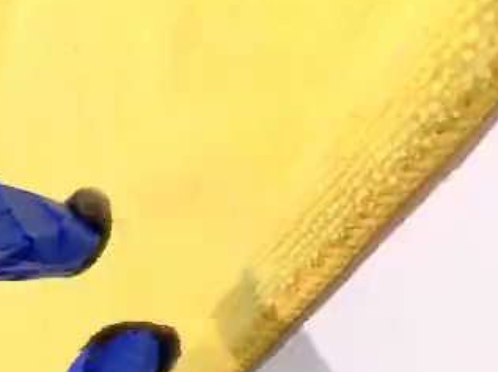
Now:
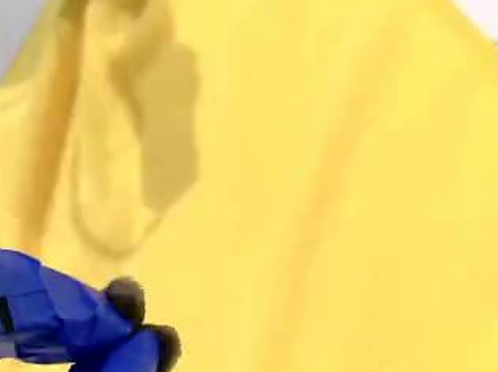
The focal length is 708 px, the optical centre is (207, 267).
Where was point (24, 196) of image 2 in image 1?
out of view
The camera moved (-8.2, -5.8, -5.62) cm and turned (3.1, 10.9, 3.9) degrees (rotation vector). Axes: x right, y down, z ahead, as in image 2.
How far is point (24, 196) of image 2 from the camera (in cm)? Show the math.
Match in image 1: out of view, so can't triangulate
Depth by eye ~ 39.3 cm
